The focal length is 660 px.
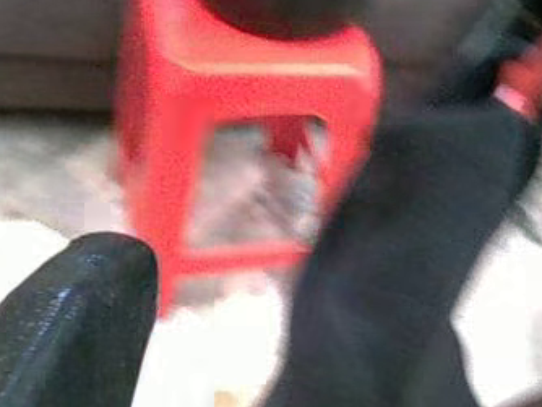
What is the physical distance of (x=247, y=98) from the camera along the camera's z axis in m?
0.768

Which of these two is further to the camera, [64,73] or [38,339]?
[64,73]

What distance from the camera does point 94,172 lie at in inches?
42.83

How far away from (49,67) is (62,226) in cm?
23.7

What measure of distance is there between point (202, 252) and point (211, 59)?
28.5 cm

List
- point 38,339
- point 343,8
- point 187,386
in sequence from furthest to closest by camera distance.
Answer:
point 187,386, point 343,8, point 38,339

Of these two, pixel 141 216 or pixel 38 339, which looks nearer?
pixel 38 339

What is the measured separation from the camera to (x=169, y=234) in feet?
2.864

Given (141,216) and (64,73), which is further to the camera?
(64,73)

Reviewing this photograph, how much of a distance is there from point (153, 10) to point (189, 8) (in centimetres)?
4.2

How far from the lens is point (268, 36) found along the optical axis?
79.7 cm

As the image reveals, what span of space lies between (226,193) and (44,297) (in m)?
1.092

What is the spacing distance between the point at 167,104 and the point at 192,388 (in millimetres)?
399

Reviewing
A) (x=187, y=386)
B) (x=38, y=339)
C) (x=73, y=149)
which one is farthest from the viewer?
(x=73, y=149)

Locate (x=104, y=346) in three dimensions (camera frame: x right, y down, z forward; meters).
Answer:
(-0.019, 0.017, 0.078)

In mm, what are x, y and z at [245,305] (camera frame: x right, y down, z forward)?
(-38, 159, 1018)

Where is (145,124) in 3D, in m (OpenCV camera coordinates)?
(-0.151, -0.096, 0.816)

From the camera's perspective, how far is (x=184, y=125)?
2.537ft

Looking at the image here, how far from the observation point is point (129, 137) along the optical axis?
943 millimetres

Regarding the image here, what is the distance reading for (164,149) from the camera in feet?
2.609

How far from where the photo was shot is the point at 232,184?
1184mm

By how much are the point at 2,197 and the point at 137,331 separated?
39.43 inches

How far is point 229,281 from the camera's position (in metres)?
1.041
